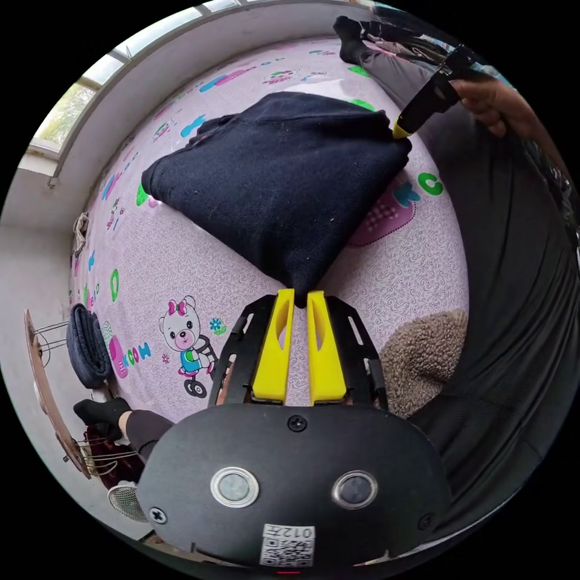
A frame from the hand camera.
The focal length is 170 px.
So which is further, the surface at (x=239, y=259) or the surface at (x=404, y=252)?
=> the surface at (x=239, y=259)
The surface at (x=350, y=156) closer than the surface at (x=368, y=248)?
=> yep
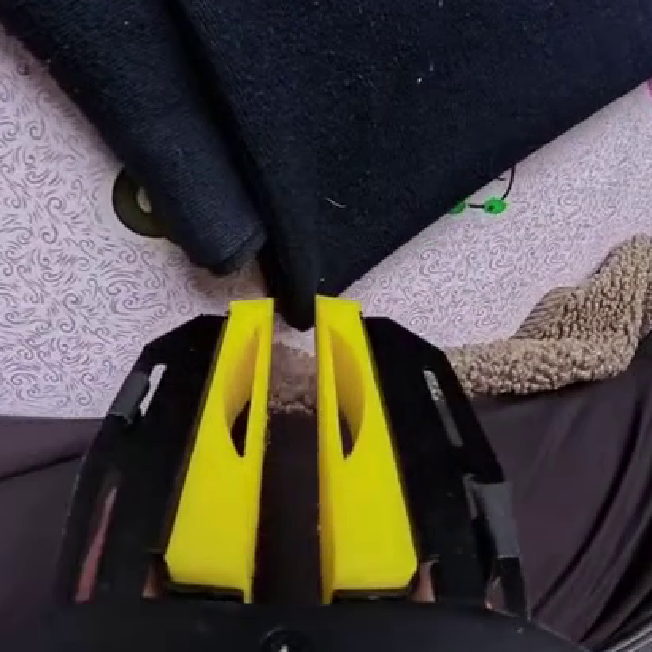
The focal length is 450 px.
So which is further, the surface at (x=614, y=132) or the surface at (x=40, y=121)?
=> the surface at (x=614, y=132)
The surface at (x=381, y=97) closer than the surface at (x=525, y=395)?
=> yep
